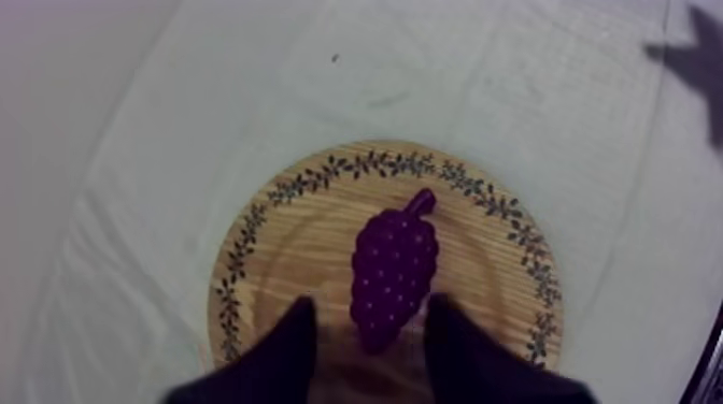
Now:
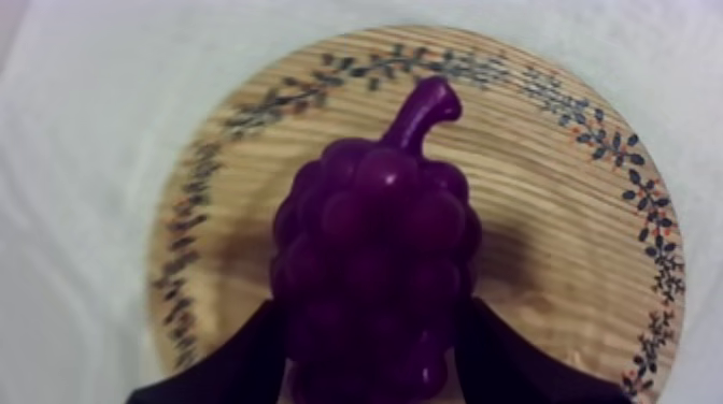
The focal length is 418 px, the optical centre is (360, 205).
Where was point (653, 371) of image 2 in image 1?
[544, 355]
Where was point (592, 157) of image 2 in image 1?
[486, 214]
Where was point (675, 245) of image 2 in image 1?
[549, 267]
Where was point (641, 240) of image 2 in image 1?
[523, 264]
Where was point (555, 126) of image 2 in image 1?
[462, 196]
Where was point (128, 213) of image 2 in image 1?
[201, 247]
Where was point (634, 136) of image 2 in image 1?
[514, 200]
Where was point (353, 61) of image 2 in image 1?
[345, 161]
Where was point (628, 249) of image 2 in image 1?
[514, 270]
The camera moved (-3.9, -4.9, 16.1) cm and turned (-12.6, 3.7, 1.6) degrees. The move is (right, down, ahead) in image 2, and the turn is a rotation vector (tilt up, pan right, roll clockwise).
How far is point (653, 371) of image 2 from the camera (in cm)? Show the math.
In image 1: (544, 355)
Lens distortion: too large to triangulate
Estimated depth ≈ 19.5 cm
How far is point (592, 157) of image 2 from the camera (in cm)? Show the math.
In image 1: (486, 214)
Lens distortion: too large to triangulate
Estimated depth ≈ 20.3 cm
